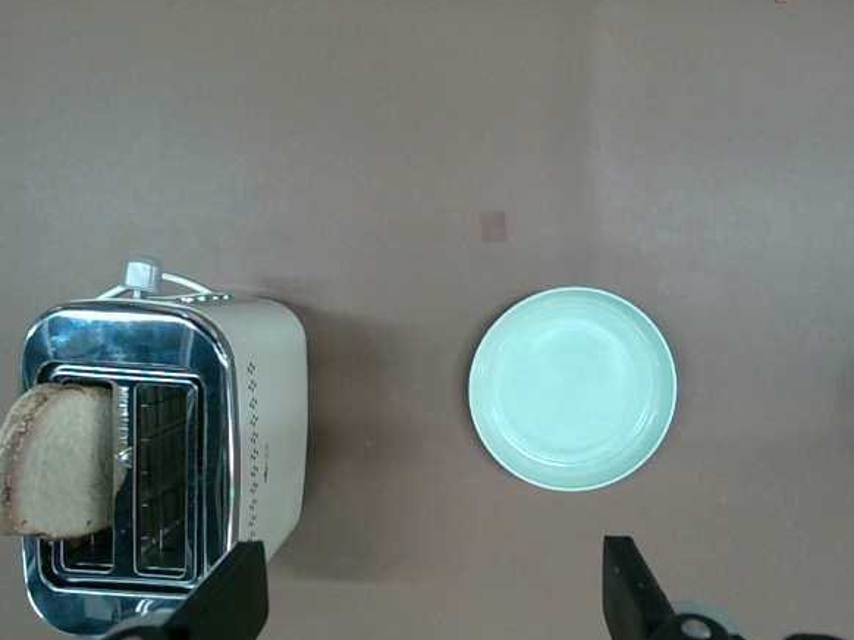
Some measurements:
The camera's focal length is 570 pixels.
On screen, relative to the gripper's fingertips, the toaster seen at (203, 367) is higher.
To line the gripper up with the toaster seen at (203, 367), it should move 17.4 cm to the left and 2.2 cm up.
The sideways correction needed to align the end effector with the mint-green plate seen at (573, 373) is 10.6 cm to the right.
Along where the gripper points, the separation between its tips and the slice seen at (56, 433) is 19.7 cm.
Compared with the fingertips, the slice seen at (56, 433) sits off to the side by 25.9 cm to the left.
